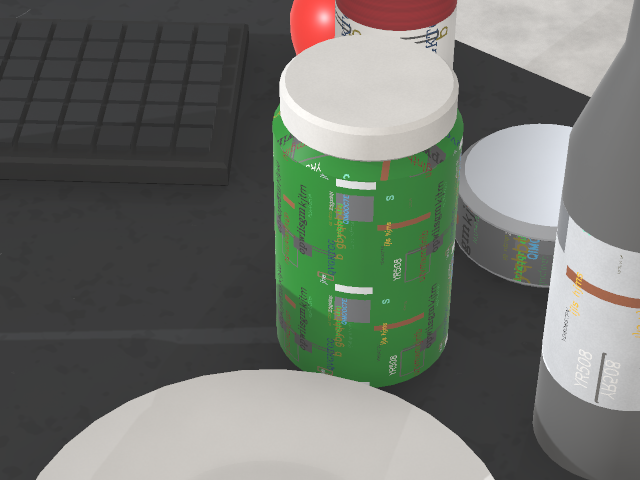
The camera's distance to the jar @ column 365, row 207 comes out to 56.0 centimetres.
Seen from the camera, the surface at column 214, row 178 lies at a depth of 72.8 centimetres.
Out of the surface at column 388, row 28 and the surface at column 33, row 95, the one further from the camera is the surface at column 33, row 95.
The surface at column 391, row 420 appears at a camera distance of 59.5 centimetres.
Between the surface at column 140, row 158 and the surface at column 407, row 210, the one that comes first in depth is the surface at column 407, row 210.
